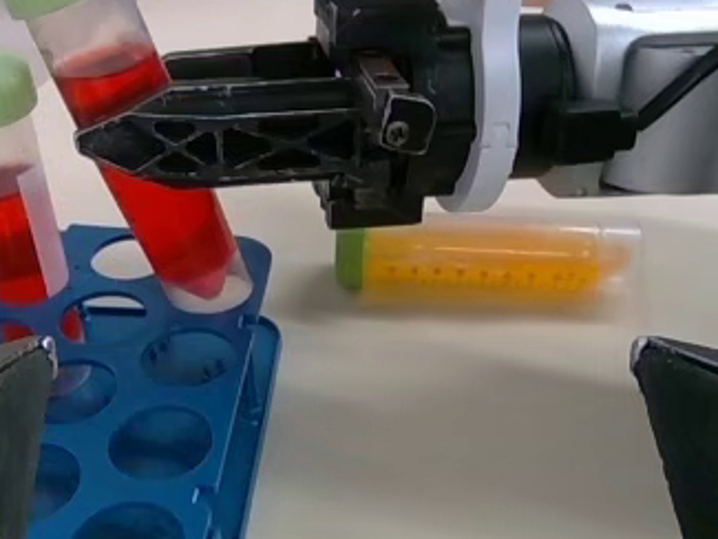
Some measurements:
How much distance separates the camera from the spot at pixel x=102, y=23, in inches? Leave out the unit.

8.7

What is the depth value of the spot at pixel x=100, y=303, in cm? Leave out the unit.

28.0

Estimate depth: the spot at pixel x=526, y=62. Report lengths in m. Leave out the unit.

0.255

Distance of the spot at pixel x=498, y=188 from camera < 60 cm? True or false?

true

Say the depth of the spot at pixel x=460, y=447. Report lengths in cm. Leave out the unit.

28.6

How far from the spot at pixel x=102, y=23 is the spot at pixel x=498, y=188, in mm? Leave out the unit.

117

